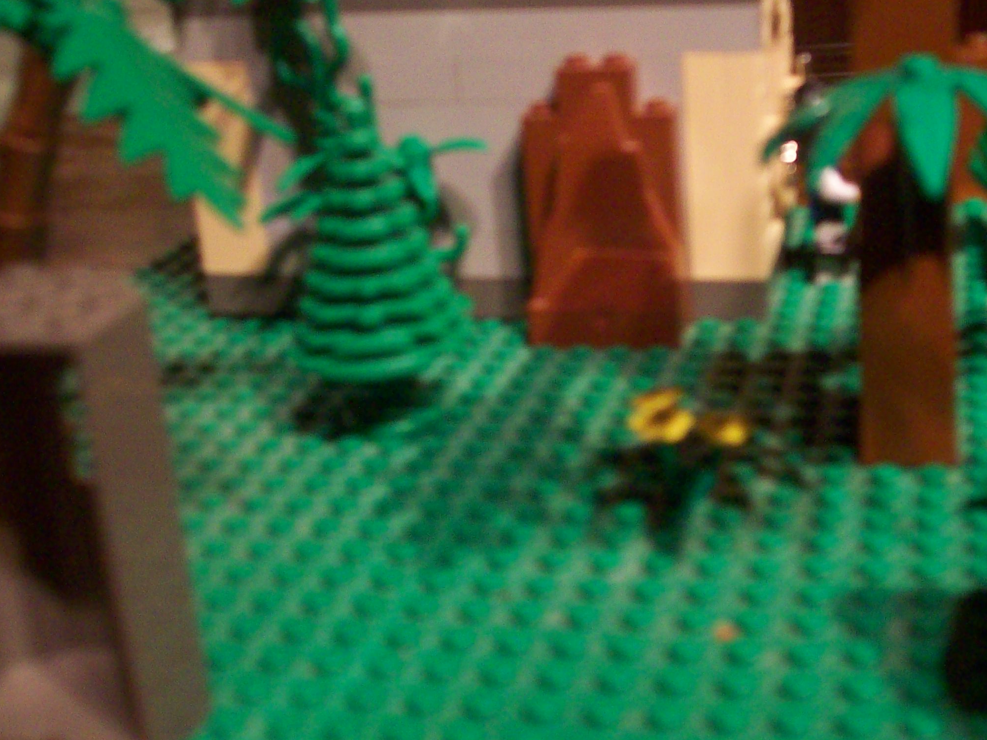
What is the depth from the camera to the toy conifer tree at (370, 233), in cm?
29.1
